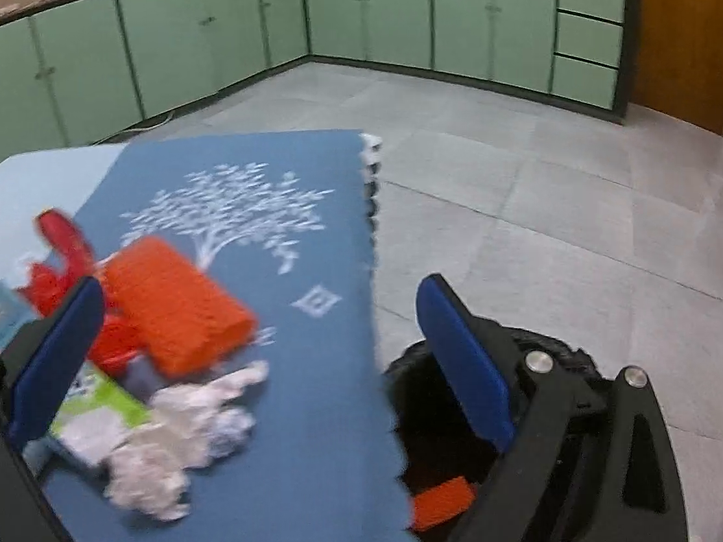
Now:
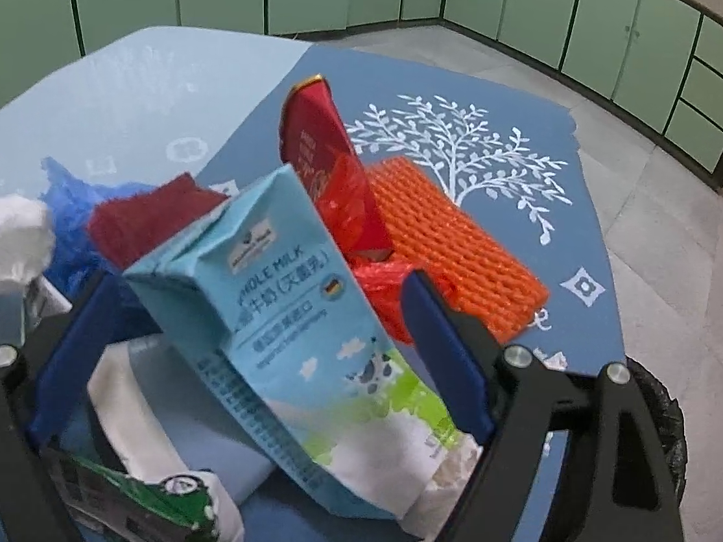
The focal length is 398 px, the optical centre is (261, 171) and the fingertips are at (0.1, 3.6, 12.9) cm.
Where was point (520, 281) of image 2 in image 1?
[216, 312]
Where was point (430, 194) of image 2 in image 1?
[164, 261]
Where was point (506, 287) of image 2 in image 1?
[203, 320]
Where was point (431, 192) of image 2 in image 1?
[166, 259]
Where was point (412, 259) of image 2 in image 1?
[119, 316]
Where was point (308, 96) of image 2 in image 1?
[44, 222]
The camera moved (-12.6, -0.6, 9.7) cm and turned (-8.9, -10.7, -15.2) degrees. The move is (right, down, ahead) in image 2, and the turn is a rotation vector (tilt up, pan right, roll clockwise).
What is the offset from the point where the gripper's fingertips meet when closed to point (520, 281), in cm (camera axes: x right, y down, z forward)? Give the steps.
Same point in image 1: (216, 312)
Lens distortion: too large to triangulate
Depth: about 16.2 cm
Right of the camera: about 12.9 cm
Down from the camera: about 5.4 cm
Offset = (right, down, depth) - fingertips = (12.9, 5.4, 16.2) - (0.1, 3.6, 12.9) = (12.8, 1.8, 3.3) cm
Is that point where the fingertips would close? no
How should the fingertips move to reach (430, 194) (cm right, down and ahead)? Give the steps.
Same point in image 1: (164, 261)
Lens distortion: too large to triangulate
Depth: about 21.9 cm
Right of the camera: about 9.9 cm
Down from the camera: about 1.4 cm
Offset = (right, down, depth) - fingertips = (9.9, 1.4, 21.9) - (0.1, 3.6, 12.9) = (9.8, -2.2, 9.0) cm
Is that point where the fingertips would close? no
